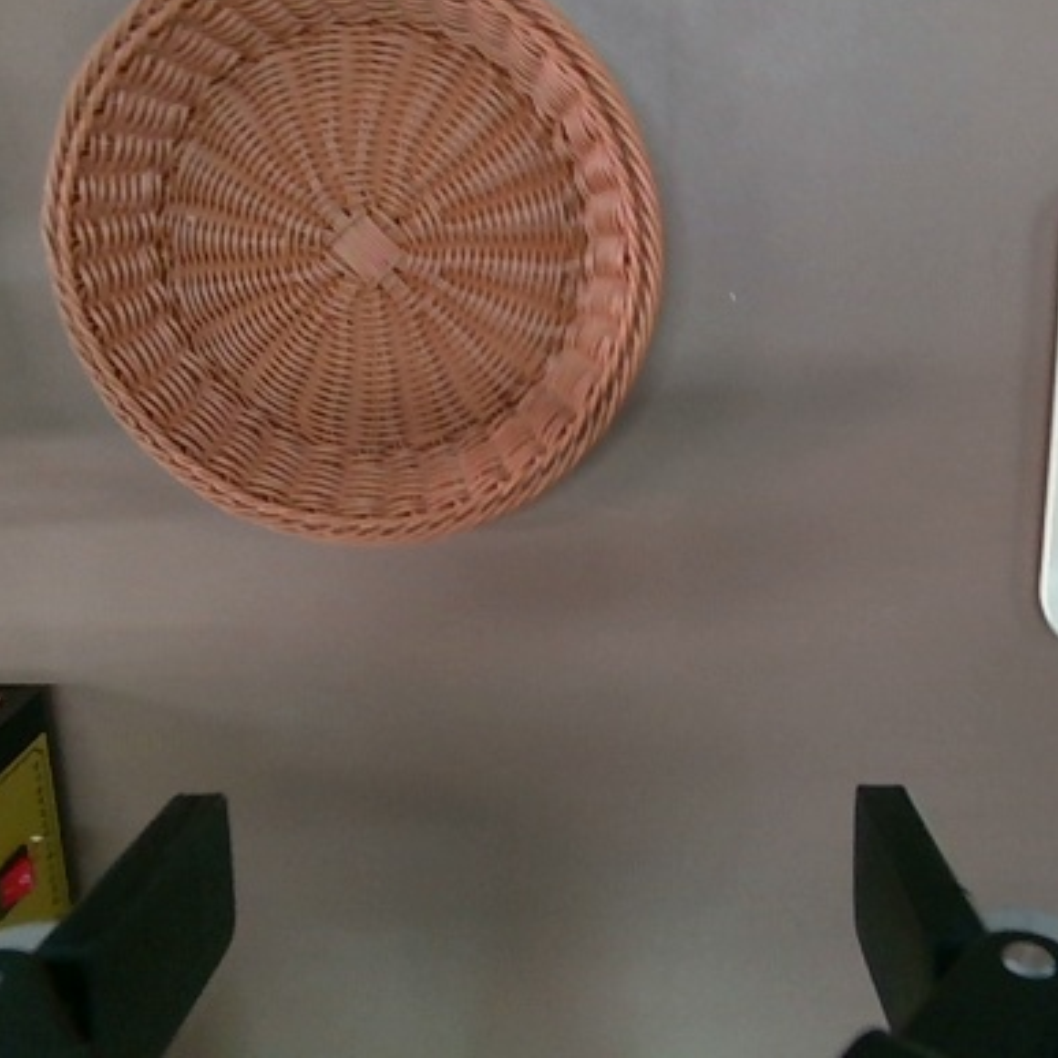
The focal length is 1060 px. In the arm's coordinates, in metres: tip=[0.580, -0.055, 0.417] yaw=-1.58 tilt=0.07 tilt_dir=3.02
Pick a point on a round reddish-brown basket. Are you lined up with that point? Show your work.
Round reddish-brown basket: at (356, 231)
Going straight down, the gripper lands at: (591, 346)
Offset right in the picture ≈ -0.122 m
Offset up in the picture ≈ 0.057 m
Picture right, in the arm's axes = (cos(yaw), sin(yaw)) = (cos(-1.58), sin(-1.58)) = (-0.009, -1.000)
Picture up, in the arm's axes = (-sin(yaw), cos(yaw)) = (1.000, -0.009)
Move = offset right · picture right + offset up · picture up = -0.122 · (-0.009, -1.000) + 0.057 · (1.000, -0.009) = (0.058, 0.121) m
New position = tip + move = (0.580, -0.055) + (0.058, 0.121) = (0.638, 0.066) m
Distance to move = √(0.058² + 0.121²) = 0.134 m
Lined up (within 0.02 m)? 0.134 ≥ 0.02, so no
